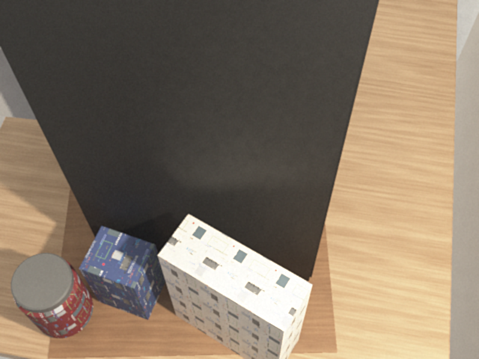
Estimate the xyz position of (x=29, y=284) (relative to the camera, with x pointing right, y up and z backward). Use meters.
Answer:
(-0.255, -0.128, -0.773)

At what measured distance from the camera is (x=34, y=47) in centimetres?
52.4

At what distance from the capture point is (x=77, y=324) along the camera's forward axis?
0.838 m

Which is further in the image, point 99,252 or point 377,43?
point 377,43

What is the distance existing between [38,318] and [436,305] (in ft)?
1.727

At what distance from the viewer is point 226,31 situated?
0.477m

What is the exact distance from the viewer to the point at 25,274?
779 millimetres

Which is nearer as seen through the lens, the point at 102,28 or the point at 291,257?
the point at 102,28

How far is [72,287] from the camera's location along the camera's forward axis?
2.583 feet

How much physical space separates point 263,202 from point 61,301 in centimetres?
27.7

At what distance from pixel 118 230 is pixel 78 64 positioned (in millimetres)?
336

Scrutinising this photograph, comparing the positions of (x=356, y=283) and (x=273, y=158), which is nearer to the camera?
(x=273, y=158)

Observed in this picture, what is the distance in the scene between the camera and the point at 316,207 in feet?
2.301

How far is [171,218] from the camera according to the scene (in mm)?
774

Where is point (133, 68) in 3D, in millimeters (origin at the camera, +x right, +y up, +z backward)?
(-88, 93, -531)

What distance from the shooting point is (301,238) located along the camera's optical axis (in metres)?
0.775

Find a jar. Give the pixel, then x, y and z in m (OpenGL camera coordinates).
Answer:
[52,295], at (-0.226, -0.139, -0.766)

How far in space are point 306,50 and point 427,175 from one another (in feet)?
1.833
